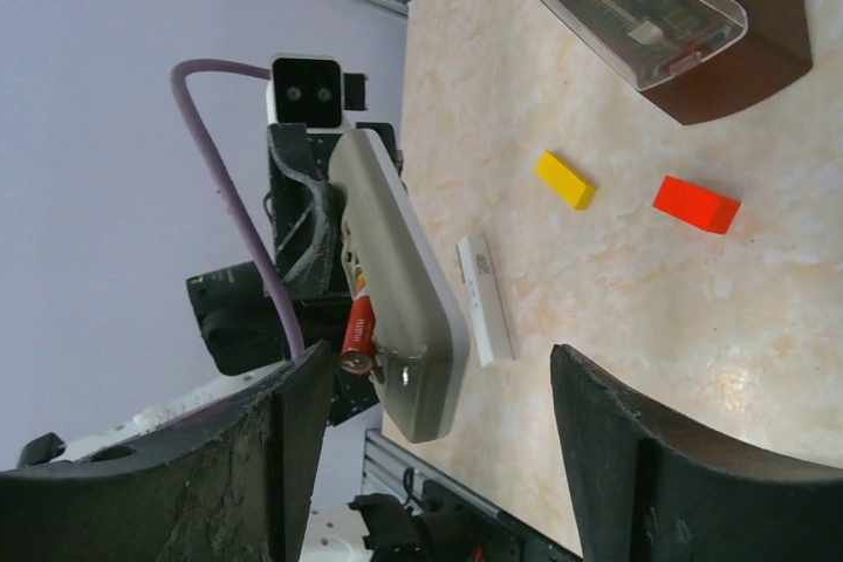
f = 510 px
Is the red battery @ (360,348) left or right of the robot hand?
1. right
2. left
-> 2
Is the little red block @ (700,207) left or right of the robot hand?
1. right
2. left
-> 1
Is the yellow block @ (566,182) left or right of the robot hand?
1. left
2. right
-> 2
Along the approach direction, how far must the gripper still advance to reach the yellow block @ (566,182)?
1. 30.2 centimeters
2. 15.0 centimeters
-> 1
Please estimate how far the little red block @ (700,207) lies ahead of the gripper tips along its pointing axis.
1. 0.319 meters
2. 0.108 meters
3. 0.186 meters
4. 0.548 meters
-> 3
